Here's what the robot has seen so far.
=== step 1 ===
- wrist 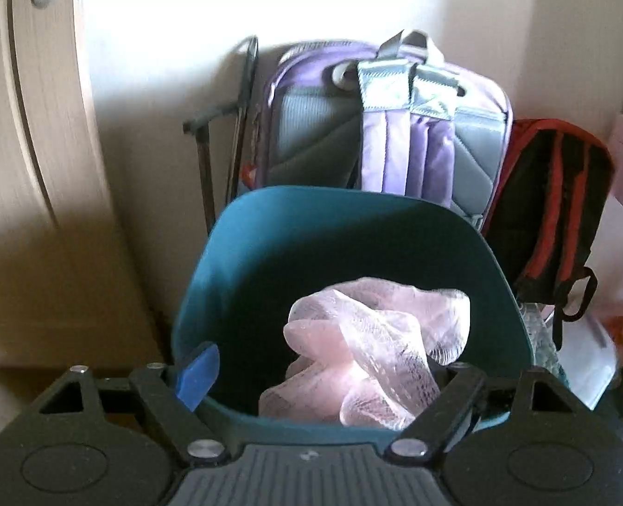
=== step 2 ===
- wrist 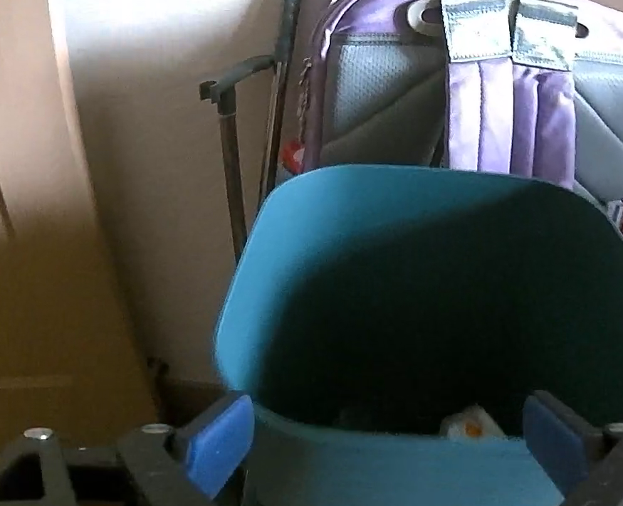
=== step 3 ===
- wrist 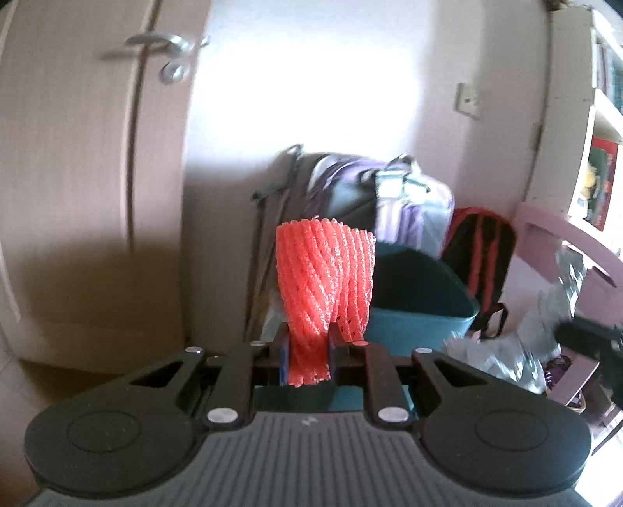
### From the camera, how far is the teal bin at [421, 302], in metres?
approx. 0.472 m

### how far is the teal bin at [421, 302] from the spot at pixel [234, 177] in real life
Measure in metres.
approx. 0.520 m

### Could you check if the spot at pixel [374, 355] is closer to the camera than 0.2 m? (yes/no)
yes

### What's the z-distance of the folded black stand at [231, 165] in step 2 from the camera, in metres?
approx. 0.591 m

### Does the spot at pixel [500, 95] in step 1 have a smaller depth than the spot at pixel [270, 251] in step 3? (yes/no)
yes

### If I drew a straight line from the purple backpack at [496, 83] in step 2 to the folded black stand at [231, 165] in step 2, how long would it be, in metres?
approx. 0.322 m

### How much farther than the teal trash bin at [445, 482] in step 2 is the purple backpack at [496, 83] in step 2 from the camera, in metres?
approx. 0.169 m

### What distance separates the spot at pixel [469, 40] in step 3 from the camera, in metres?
approx. 0.529 m

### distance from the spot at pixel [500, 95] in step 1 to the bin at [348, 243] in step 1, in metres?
approx. 0.242 m

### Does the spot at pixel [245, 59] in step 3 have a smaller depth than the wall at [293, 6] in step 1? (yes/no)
no

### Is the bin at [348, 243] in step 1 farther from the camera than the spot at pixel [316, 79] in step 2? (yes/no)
no

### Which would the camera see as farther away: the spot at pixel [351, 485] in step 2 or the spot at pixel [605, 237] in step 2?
the spot at pixel [605, 237] in step 2

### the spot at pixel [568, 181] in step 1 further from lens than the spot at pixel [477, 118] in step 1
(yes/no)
yes

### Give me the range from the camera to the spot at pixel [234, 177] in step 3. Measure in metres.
approx. 0.695 m

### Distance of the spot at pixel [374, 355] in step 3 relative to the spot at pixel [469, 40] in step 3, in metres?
approx. 0.869 m

